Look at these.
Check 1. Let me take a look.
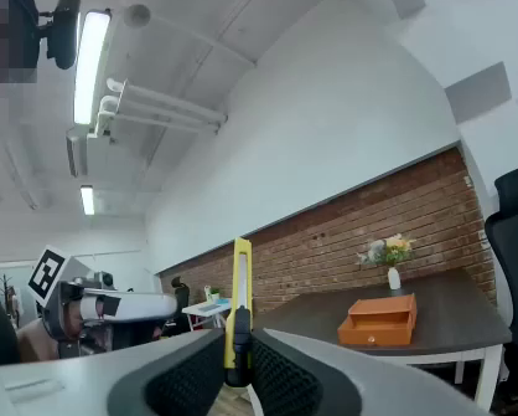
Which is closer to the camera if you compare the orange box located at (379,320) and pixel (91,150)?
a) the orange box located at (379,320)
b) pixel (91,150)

a

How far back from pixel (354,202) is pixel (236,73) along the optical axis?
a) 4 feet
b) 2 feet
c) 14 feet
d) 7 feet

b

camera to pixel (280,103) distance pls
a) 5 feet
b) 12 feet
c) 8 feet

a

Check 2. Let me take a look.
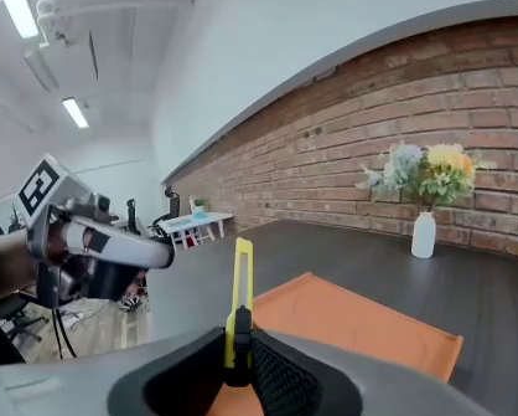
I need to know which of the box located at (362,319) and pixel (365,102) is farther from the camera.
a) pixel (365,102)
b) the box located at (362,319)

a

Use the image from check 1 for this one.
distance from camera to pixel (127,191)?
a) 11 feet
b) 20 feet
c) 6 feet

a

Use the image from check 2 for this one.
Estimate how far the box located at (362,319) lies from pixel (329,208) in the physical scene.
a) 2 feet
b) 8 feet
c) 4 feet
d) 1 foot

a

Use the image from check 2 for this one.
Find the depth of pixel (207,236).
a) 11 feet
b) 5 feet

b

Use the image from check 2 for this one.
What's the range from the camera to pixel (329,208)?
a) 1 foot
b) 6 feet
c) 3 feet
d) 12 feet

c

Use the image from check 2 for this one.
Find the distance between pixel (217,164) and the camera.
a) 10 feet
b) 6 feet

b

